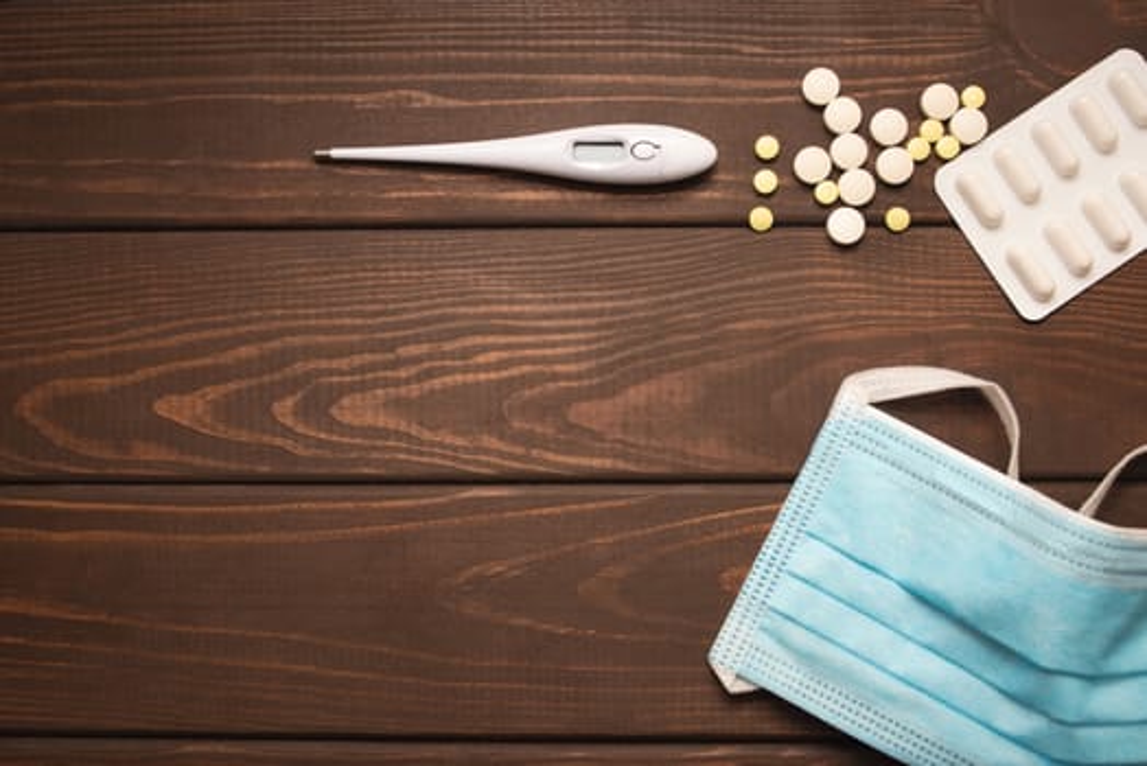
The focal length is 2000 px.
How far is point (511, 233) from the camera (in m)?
0.633
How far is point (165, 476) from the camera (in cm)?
63.3
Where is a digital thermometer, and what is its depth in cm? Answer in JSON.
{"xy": [565, 152], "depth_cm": 62.4}
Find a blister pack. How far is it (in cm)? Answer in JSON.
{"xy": [1058, 187], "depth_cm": 62.4}
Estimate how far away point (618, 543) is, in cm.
63.0
